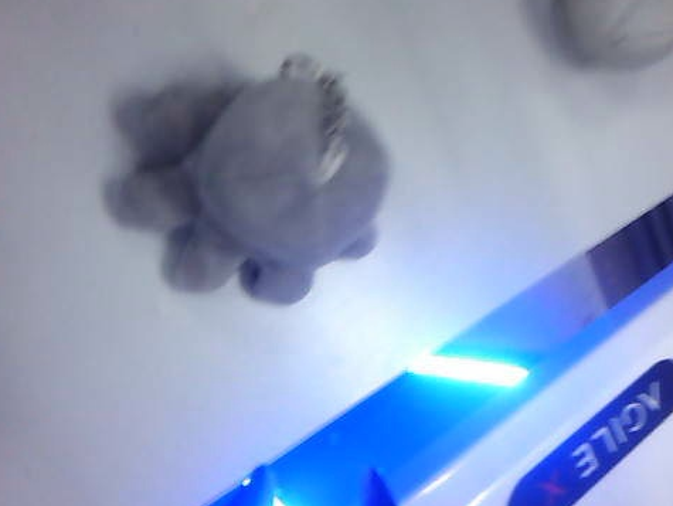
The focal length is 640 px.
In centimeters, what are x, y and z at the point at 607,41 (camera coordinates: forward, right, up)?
(26.8, 11.7, 9.1)

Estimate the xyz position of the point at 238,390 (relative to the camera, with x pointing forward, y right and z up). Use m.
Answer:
(0.234, -0.034, -0.049)

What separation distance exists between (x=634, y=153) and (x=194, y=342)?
0.231m

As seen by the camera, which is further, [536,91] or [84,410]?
[536,91]

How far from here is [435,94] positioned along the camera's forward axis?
10.51 inches

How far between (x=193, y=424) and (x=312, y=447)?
0.151ft

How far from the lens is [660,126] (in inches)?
12.67

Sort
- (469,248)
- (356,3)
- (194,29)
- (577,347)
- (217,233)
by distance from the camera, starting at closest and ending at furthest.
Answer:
(217,233)
(194,29)
(356,3)
(469,248)
(577,347)

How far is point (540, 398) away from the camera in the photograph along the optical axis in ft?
0.943

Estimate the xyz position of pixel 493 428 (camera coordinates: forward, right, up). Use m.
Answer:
(0.278, 0.068, -0.076)

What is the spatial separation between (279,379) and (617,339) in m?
0.169

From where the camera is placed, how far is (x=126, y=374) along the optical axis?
8.62 inches

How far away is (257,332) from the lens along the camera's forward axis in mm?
236

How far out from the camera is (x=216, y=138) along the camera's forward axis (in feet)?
0.633

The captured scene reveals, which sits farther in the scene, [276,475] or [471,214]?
[471,214]

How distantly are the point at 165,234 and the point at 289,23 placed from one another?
92 mm

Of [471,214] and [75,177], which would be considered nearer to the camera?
[75,177]

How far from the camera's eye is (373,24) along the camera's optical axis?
10.05 inches

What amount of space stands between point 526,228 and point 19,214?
0.200 meters

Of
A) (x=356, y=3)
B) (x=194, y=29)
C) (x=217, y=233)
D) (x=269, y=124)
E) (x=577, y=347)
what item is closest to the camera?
(x=269, y=124)

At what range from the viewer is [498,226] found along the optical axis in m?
0.280

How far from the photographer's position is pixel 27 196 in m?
0.207

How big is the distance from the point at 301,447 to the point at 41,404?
8.9cm
